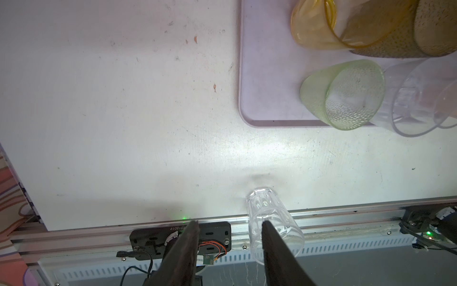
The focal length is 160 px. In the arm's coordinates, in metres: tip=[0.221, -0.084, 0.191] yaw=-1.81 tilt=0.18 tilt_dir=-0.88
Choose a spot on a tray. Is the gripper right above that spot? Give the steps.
Tray: pixel (276, 63)
Where the gripper would land: (217, 136)
Error right in the picture: about 0.090 m
Error up in the picture: about 0.103 m
Picture right, in the arm's axes = (cos(yaw), sin(yaw)) = (cos(-1.81), sin(-1.81)) = (-0.237, -0.972)
Picture up, in the arm's axes = (-sin(yaw), cos(yaw)) = (0.972, -0.237)
Move = error right * picture right + error up * picture up = 0.090 * (-0.237, -0.972) + 0.103 * (0.972, -0.237) = (0.079, -0.112) m
Goal = tip + move = (0.221, -0.084) + (0.079, -0.112) = (0.300, -0.196) m
Length of the move = sqrt(0.079^2 + (-0.112)^2) = 0.137 m
Lined up (within 0.02 m)? 0.137 >= 0.02, so no
